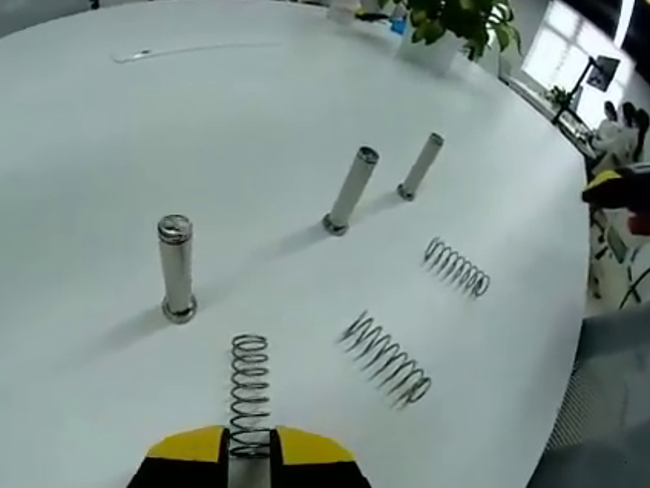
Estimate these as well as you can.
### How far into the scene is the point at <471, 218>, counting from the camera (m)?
Maybe 0.280 meters.

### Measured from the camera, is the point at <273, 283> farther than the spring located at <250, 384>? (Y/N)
Y

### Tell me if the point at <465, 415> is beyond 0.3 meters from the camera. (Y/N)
N

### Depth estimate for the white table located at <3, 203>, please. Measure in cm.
13.6 centimeters from the camera.

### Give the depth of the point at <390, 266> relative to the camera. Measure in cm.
Looks like 20.3 centimeters.

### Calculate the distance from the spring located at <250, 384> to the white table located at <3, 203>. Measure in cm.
The distance is about 20.4 centimeters.

